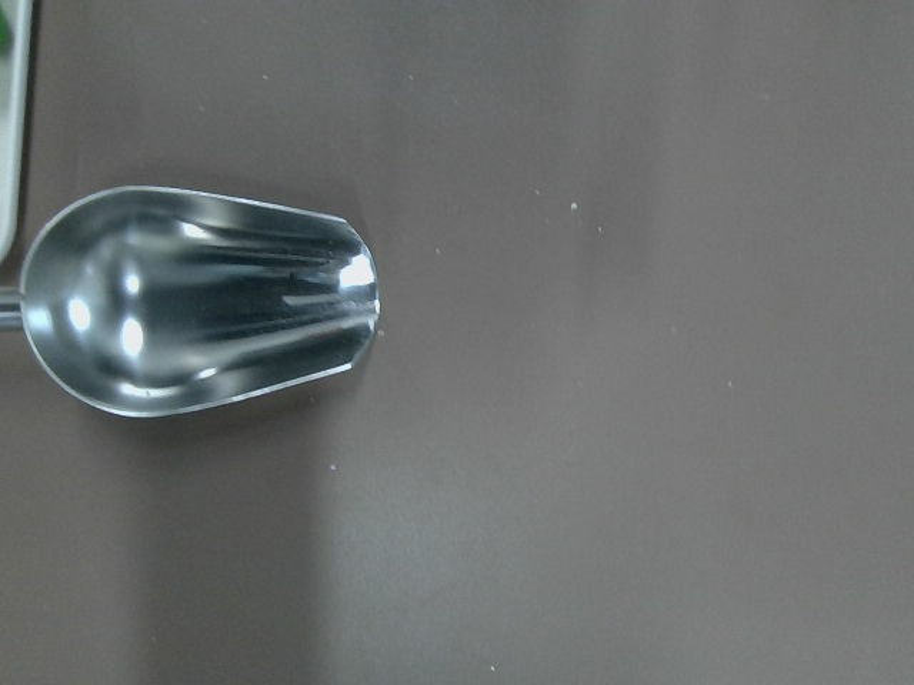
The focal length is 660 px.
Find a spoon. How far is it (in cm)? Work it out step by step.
Pixel: (163, 300)
Edges: (189, 191), (189, 410)
Size in the image = 410 − 191 = 219 px
Physical size ≈ 9.7 cm
Distance = focal length × physical size / size in the image = 660 × 9.7 / 219 = 29.2 cm
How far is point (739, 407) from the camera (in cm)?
34.3
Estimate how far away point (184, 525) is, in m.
0.333
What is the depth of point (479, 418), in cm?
33.6
